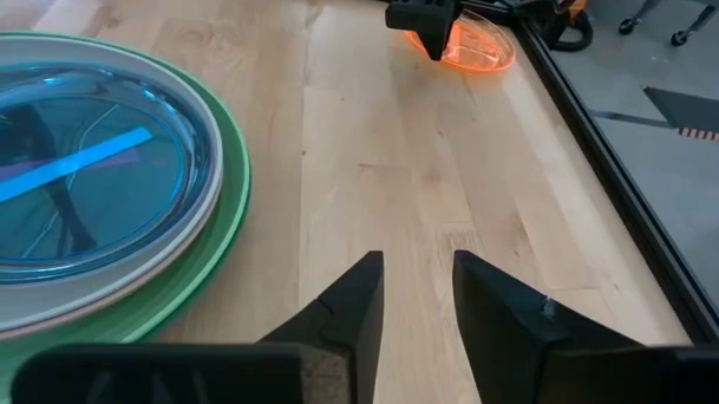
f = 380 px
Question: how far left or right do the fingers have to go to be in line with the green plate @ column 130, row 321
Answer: 12.2 cm left

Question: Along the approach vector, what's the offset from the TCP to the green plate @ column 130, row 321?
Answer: approximately 4.4 cm

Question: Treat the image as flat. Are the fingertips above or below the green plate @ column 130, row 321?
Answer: above

